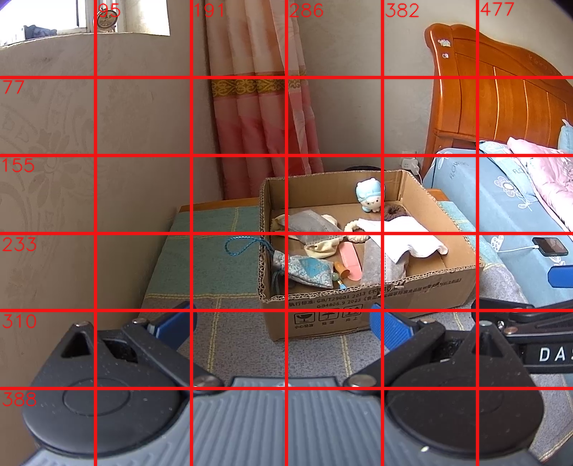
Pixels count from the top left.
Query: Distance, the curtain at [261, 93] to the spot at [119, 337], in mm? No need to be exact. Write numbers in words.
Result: seven hundred ninety-five millimetres
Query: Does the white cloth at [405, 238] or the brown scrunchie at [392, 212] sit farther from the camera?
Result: the brown scrunchie
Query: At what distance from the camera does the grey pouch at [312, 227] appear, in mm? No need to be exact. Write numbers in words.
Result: three hundred sixty-four millimetres
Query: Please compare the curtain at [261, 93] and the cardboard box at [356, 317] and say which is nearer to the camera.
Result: the cardboard box
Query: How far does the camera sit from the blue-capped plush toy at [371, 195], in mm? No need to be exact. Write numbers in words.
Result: four hundred five millimetres
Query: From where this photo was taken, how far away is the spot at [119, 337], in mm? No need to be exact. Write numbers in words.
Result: seventy-nine millimetres
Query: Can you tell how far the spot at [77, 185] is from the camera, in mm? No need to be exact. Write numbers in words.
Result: two hundred twenty-four millimetres
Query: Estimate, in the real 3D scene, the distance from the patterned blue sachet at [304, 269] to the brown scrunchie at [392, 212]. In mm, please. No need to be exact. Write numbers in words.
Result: two hundred eight millimetres
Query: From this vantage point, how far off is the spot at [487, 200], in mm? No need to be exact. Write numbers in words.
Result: seven hundred eight millimetres
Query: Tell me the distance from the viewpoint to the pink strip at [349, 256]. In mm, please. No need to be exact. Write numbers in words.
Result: three hundred forty-seven millimetres
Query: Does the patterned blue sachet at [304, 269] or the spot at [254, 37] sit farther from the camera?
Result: the spot at [254, 37]
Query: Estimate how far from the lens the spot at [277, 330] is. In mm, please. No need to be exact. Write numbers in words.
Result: two hundred sixty-four millimetres
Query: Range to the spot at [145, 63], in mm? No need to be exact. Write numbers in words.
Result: three hundred thirty-six millimetres
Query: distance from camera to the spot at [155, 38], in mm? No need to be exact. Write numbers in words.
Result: three hundred fifty millimetres
